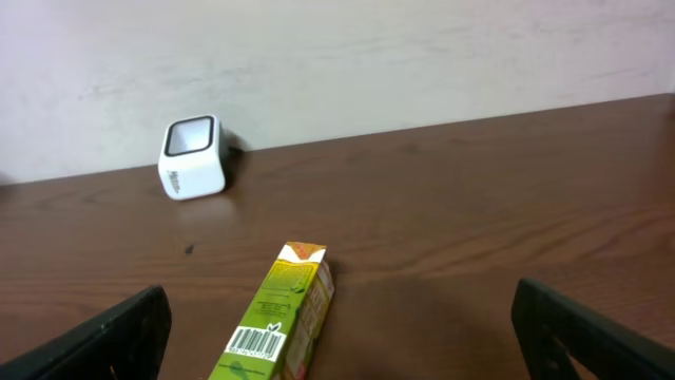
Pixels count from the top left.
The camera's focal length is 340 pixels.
Question: How far forward, along the gripper's axis, is the barcode from the tips of the jaws? Give it in centimetres. Round it. Just the number.
Answer: 9

Question: what's the side-to-side gap from the fingers to the barcode
Give it in centimetres. Round it. Just the number. Use signs: + is right.
Answer: -5

